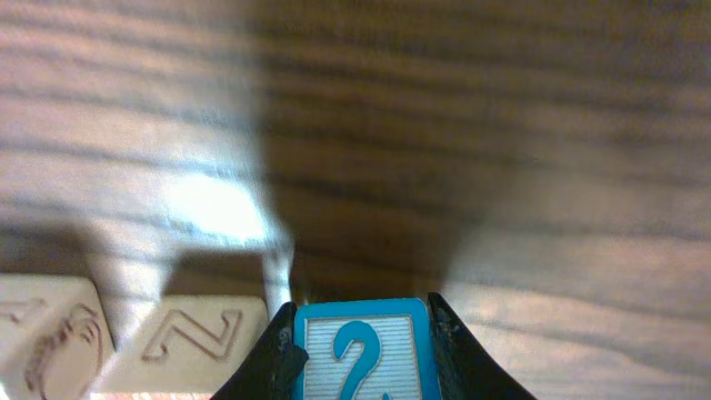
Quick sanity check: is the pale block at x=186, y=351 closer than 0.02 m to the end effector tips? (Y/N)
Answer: N
